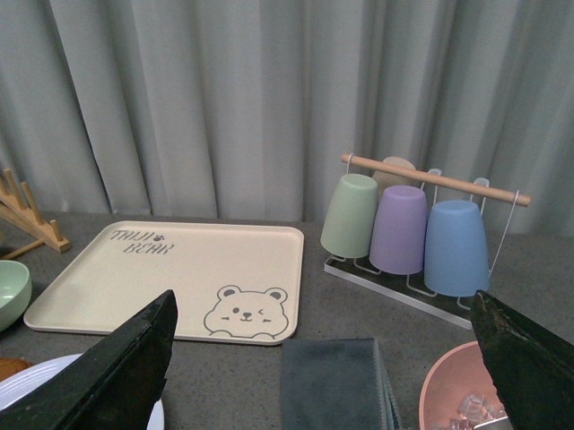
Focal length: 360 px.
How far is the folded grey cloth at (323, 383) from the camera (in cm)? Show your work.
Actual size ≈ 12.1 cm
Opposite edges: (281, 383), (390, 383)
Size in the image = 390 - 281 = 109 px
Depth = focal length · actual size / size in the image = 360 · 12.1 / 109 = 40.0 cm
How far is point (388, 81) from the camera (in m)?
0.621
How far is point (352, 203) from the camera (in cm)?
48.5
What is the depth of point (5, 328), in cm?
47.9
